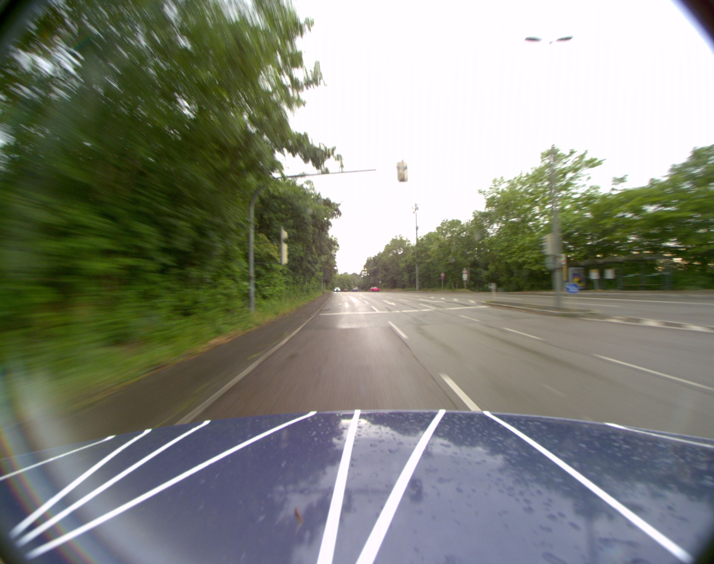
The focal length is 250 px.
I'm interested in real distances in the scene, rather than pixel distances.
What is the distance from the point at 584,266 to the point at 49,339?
32685 millimetres

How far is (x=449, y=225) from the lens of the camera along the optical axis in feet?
127

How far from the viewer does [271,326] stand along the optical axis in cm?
944

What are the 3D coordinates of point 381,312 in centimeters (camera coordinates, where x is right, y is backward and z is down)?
(107, -1153, 129)

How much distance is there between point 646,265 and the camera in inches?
773

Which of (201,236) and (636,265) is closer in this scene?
(201,236)

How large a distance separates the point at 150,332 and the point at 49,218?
246 cm

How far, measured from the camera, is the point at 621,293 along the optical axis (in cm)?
1700

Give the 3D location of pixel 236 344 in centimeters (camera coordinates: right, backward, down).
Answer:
(-323, -665, 157)

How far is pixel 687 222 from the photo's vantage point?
17.2 meters

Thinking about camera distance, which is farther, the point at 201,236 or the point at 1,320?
the point at 201,236

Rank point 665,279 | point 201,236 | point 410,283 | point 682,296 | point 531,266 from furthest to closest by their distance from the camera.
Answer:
1. point 410,283
2. point 531,266
3. point 665,279
4. point 682,296
5. point 201,236

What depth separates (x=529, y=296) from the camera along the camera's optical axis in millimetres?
17549

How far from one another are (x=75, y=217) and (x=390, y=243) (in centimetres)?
7317

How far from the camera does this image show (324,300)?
2383cm

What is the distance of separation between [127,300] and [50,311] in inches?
49.5

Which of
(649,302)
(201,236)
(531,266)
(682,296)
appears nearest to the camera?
(201,236)

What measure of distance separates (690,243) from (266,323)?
26383mm

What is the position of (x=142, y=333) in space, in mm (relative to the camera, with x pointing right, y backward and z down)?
(-4193, -4859, 935)

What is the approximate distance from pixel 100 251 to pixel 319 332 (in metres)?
5.81

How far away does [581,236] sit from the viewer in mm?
22344

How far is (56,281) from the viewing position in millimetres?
4206

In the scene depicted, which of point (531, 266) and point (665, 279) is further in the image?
point (531, 266)
